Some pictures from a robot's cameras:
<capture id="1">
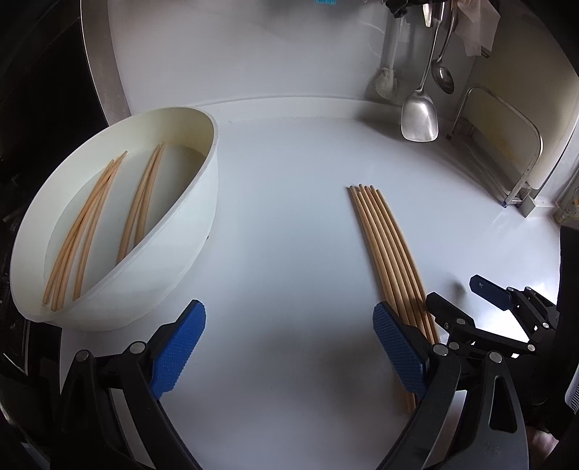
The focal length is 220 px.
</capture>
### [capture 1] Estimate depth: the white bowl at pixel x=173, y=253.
133 mm

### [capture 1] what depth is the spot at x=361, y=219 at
220 mm

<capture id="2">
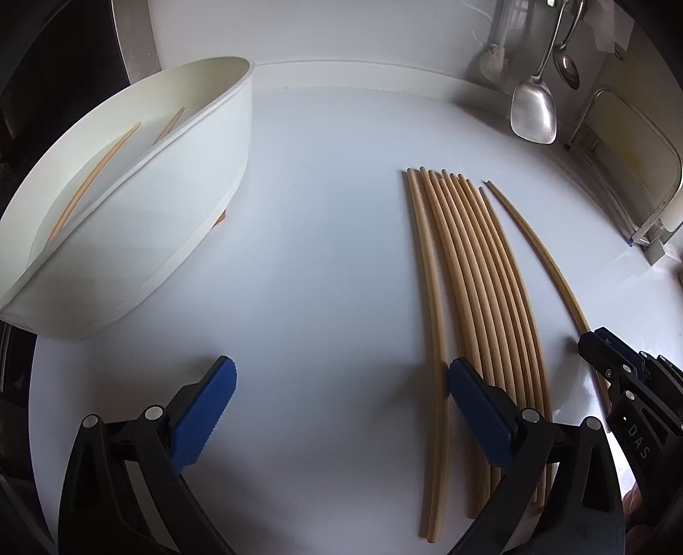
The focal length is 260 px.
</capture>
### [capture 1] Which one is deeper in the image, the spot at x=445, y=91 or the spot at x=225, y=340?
the spot at x=445, y=91

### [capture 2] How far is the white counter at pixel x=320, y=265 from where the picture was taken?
142 mm

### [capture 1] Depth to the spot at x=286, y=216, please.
221 mm

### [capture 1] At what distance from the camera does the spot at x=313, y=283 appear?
182 mm

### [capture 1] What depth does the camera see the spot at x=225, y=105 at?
320 mm

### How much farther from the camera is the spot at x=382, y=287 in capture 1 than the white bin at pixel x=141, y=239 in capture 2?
91 mm

